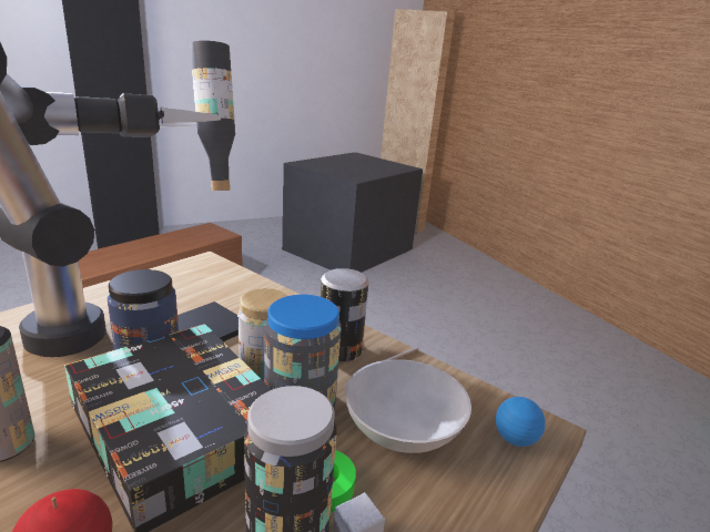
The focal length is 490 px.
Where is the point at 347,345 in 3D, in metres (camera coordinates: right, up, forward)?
(-0.010, -0.111, 0.688)

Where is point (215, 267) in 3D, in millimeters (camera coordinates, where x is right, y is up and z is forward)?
(-268, -3, 961)

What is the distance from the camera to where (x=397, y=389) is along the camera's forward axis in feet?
2.071

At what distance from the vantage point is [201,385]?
1.801 ft

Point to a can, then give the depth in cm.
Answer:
(351, 307), 66.4 cm

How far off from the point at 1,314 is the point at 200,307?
0.923 ft

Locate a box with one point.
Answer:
(166, 420)

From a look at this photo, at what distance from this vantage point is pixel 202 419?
50.0cm

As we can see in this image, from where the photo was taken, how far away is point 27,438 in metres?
0.521

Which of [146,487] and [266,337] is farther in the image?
[266,337]

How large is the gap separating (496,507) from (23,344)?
626mm

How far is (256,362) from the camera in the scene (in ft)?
2.066

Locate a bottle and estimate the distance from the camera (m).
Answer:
[215, 103], 0.791 m

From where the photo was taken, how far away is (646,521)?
1499 mm

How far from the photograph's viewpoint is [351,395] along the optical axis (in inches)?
23.00

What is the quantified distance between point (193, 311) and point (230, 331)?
0.086 m

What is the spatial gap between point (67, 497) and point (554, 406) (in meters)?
1.943

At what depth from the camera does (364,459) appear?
541mm

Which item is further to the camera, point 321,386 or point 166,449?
point 321,386

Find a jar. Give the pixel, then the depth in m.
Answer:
(303,344), 0.531 m

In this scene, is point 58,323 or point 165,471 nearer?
point 165,471
